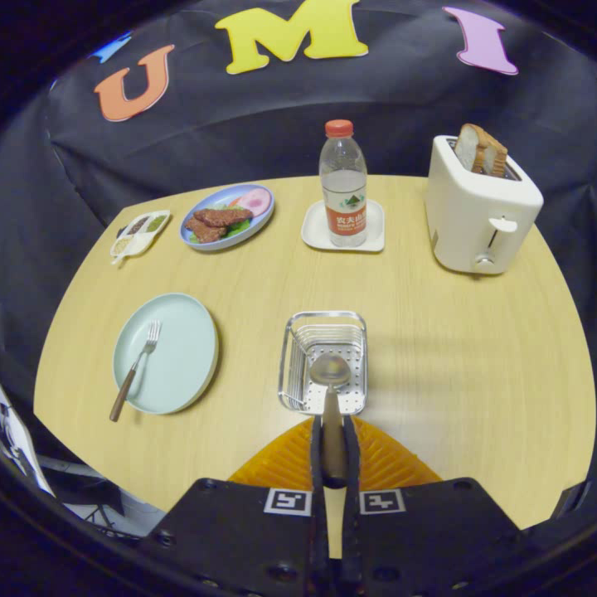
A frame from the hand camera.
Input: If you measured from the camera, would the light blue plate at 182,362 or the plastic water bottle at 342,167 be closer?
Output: plastic water bottle
